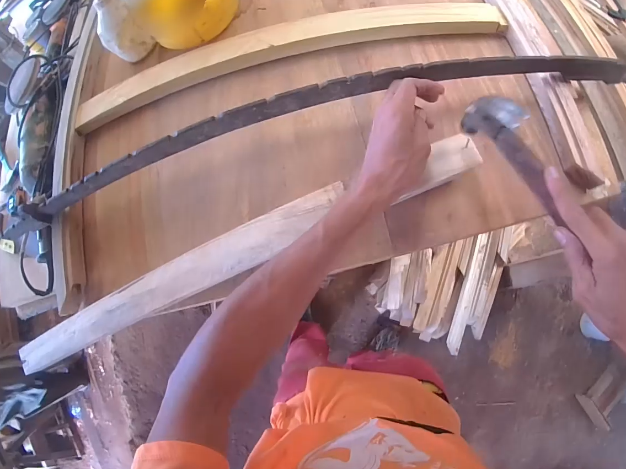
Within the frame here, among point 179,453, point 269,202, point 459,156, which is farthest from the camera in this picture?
point 269,202

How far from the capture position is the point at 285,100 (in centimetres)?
36.2

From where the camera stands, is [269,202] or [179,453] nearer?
[179,453]

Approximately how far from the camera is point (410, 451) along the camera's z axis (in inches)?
12.63

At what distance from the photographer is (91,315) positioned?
0.39 m

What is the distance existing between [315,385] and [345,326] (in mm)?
999

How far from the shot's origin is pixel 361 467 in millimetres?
275

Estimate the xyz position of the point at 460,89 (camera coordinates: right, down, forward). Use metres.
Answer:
(0.203, -0.213, 0.422)

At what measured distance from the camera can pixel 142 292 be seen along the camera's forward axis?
1.267ft

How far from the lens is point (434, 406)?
458 mm

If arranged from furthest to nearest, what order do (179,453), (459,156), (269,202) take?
1. (269,202)
2. (459,156)
3. (179,453)

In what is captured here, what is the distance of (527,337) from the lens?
133.2 cm

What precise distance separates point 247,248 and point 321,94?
19.3 cm

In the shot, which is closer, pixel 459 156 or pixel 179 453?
pixel 179 453

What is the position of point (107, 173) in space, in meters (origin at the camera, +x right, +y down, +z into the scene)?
(-0.273, -0.079, 0.382)

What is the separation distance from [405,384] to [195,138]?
463mm

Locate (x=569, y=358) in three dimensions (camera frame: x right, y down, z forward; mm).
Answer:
(1274, 636, 1268)

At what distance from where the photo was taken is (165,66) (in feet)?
1.46

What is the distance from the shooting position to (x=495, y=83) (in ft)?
1.39

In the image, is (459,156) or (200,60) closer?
(459,156)

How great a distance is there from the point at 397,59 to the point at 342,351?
4.274 ft

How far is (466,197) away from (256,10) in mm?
461

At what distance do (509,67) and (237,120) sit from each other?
1.138 ft
